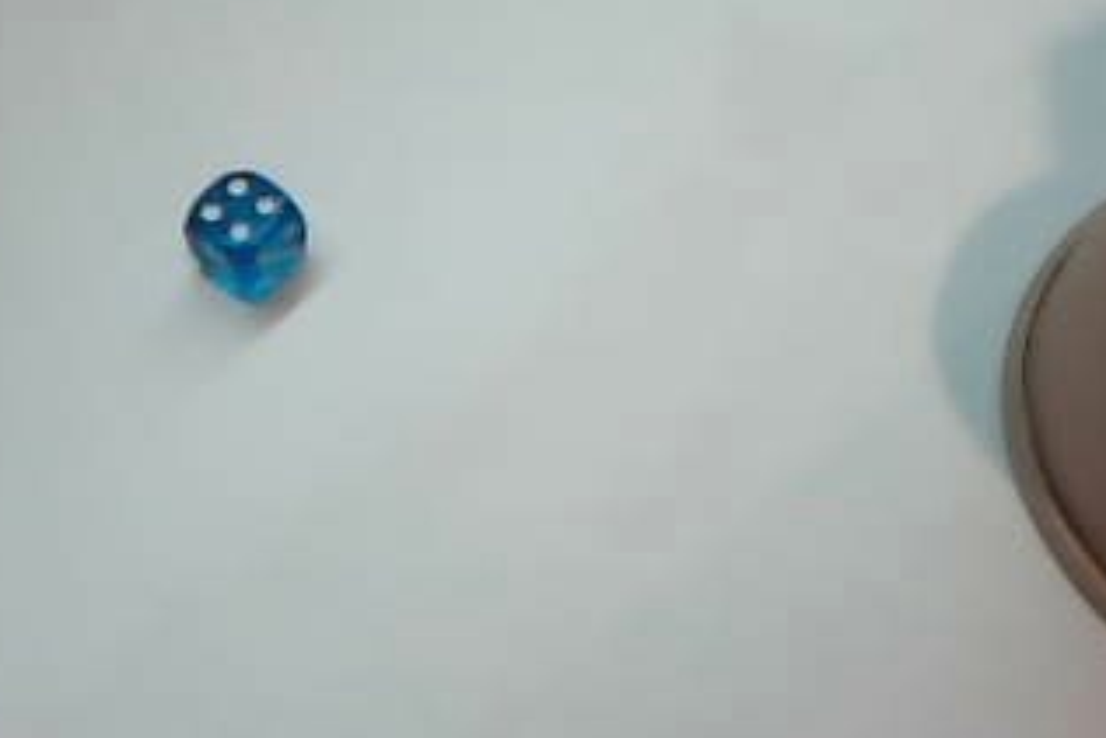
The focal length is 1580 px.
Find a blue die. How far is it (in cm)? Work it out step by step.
Location: (246, 225)
Opposite edges: (203, 192), (289, 278)
Apparent span = sqrt((289 - 203)^2 + (278 - 192)^2) = 122 px
Actual span ≈ 1.5 cm
Depth = focal length * actual span / apparent span = 1580 * 1.5 / 122 = 19.4 cm
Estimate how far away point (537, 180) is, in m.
0.217
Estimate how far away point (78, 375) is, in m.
0.201
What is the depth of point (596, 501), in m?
0.192
